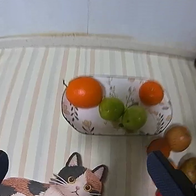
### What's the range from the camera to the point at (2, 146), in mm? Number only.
349

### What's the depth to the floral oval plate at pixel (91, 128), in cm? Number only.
38.1

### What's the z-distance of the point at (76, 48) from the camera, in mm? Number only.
518

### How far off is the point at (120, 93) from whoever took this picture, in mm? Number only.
440

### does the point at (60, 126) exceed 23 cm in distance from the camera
Yes.

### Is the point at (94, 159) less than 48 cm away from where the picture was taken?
Yes.

